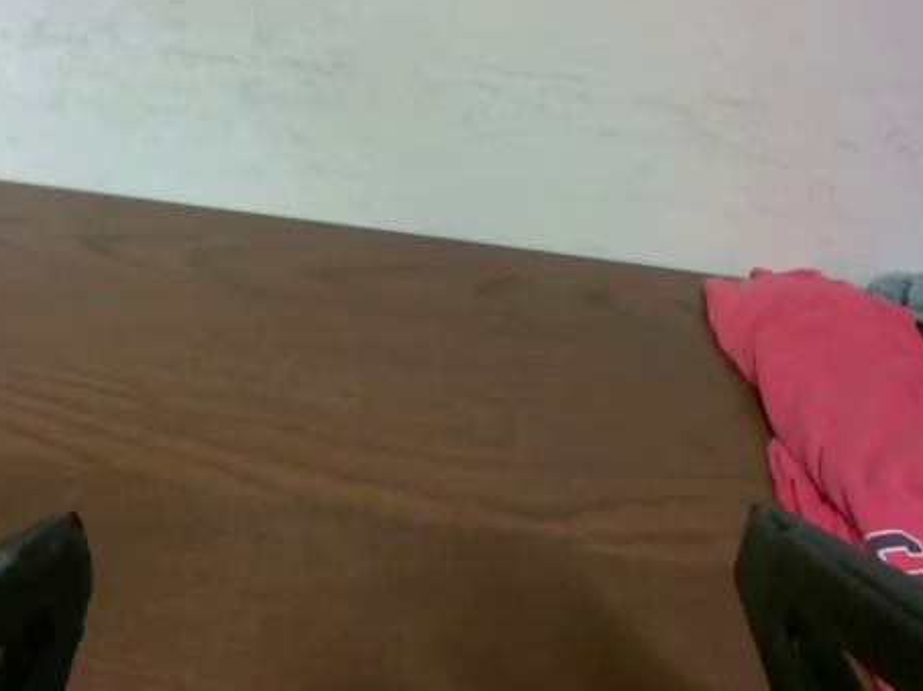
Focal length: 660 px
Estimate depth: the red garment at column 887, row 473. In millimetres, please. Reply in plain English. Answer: Its depth is about 328 millimetres.
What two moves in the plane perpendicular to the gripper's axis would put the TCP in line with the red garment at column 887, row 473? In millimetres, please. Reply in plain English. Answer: It's 239 millimetres right and 135 millimetres down.
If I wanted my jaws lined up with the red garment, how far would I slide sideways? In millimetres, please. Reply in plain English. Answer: 239 millimetres right.
